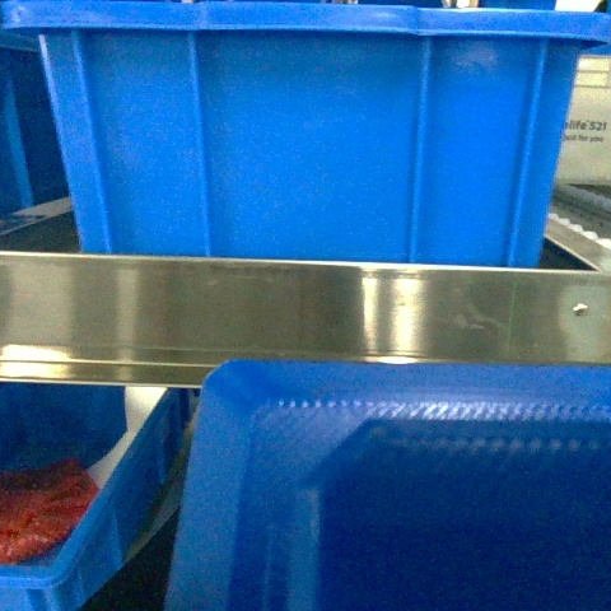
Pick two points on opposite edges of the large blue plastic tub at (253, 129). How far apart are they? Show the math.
Real size ≈ 30.2 cm
Opposite edges: (58, 123), (560, 139)
Size in the image = √((560 − 58)² + (139 − 123)²) = 502 px
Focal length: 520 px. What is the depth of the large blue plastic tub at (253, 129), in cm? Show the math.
Distance = focal length × real size / size in the image = 520 × 30.2 / 502 = 31.3 cm
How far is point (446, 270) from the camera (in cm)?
32.6
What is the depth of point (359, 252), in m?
0.340
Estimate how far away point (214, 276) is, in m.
0.323
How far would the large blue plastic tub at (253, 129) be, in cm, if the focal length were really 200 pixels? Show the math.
Distance = focal length × real size / size in the image = 200 × 30.2 / 502 = 12.0 cm
